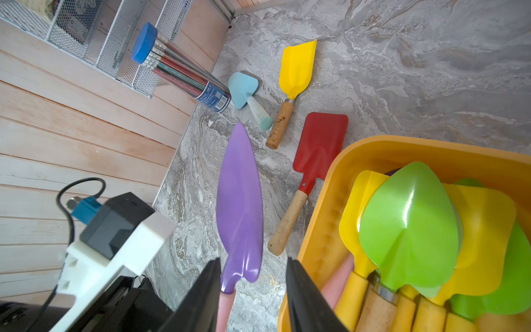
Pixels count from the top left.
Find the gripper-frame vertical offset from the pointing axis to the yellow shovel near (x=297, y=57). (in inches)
Shift 3.9 in up.
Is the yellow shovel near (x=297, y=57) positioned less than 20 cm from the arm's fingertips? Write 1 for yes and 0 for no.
0
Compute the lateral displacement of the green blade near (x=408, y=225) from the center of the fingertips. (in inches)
I'd say 5.4 in right.
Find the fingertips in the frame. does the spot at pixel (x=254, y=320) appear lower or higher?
The spot at pixel (x=254, y=320) is lower in the frame.
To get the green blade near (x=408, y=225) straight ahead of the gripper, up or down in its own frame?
It's down.
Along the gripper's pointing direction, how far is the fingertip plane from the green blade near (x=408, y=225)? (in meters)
Close to 0.064 m.
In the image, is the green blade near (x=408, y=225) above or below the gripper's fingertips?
In the image, the green blade near (x=408, y=225) is above the gripper's fingertips.
